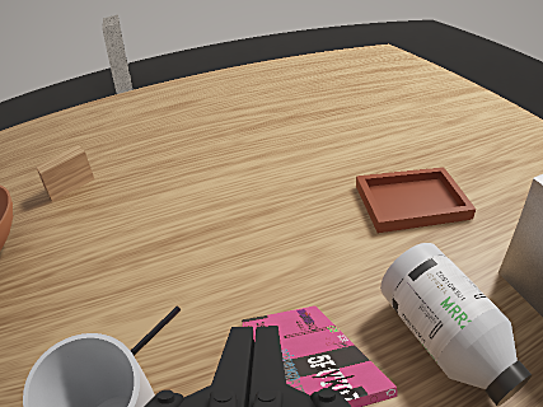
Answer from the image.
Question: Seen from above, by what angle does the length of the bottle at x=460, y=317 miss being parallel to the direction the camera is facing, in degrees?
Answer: 19

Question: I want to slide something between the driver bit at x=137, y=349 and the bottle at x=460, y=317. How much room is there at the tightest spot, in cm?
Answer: 16

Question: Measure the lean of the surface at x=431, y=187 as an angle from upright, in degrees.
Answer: 90

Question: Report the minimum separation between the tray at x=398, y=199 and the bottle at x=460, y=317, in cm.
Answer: 7

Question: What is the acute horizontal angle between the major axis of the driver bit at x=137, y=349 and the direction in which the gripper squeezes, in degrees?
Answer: 54

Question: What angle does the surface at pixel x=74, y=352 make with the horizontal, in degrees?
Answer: 89

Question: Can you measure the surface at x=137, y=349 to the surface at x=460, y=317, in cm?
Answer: 23

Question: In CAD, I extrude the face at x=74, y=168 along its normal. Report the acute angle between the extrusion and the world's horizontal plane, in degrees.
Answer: 0

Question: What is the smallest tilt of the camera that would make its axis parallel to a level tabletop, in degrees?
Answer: 37

